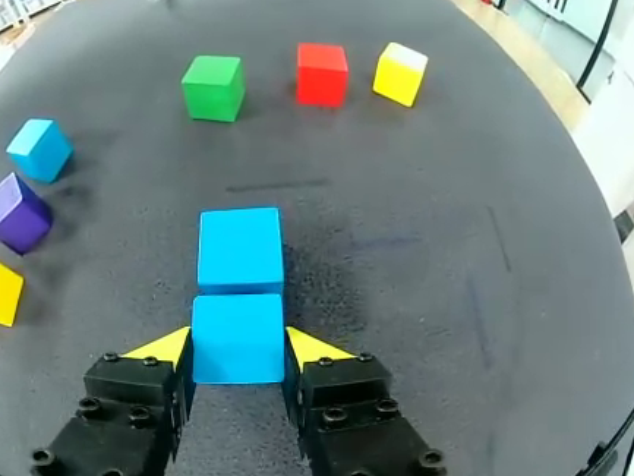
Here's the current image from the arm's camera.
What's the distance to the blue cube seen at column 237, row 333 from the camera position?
About 90 mm from the camera.
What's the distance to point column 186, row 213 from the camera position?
About 143 mm from the camera.
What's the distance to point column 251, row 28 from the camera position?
About 234 mm from the camera.
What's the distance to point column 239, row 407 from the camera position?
About 108 mm from the camera.
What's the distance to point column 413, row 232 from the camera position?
About 154 mm from the camera.
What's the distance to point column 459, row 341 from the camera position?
About 131 mm from the camera.
